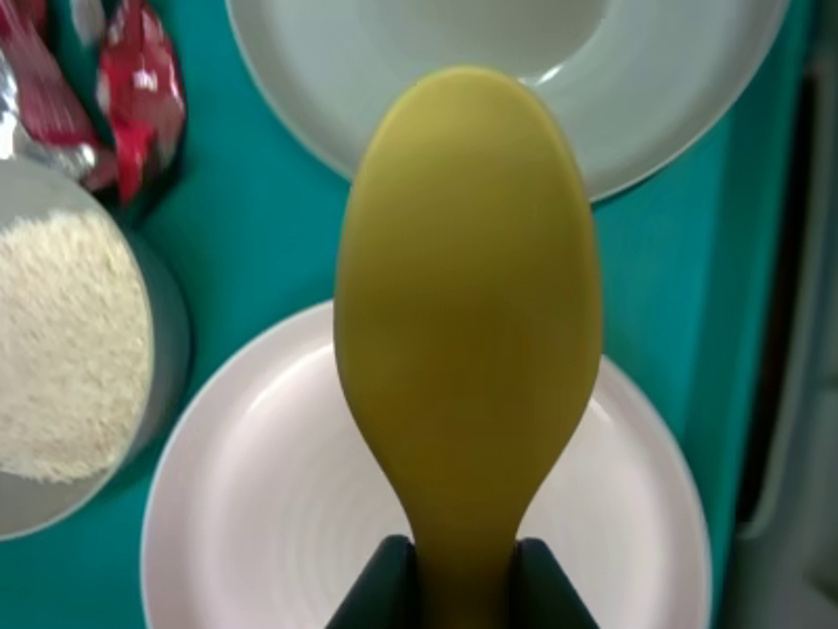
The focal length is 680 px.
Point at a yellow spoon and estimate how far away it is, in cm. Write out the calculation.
Location: (470, 300)
Edge pixels: (344, 386), (591, 386)
Span in pixels = 591 - 344 = 247 px
Actual span: about 3.5 cm
Depth = focal length * actual span / span in pixels = 680 * 3.5 / 247 = 9.6 cm
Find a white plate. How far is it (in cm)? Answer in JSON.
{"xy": [273, 510], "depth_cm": 24.2}
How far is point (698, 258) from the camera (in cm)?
23.5
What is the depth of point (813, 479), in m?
0.188
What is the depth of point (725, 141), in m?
0.233
